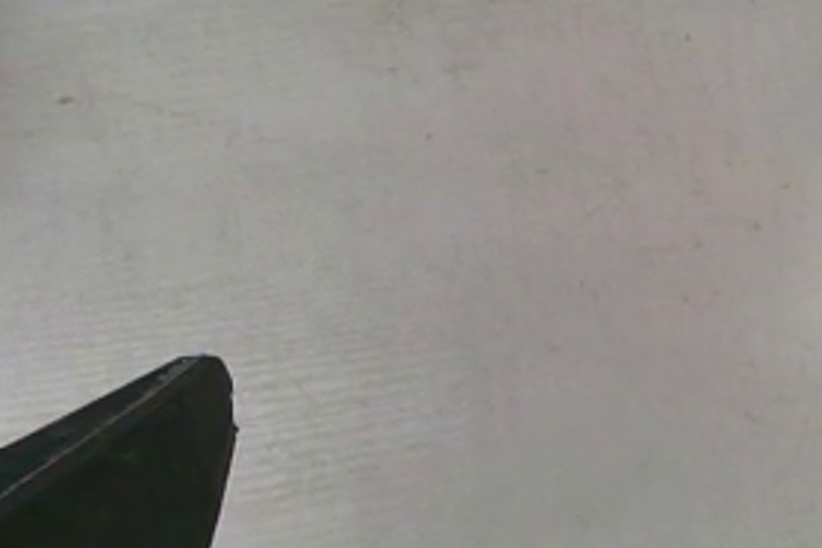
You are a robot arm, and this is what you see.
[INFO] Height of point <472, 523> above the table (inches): 0.0
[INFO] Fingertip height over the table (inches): 8.5
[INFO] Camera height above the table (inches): 14.2
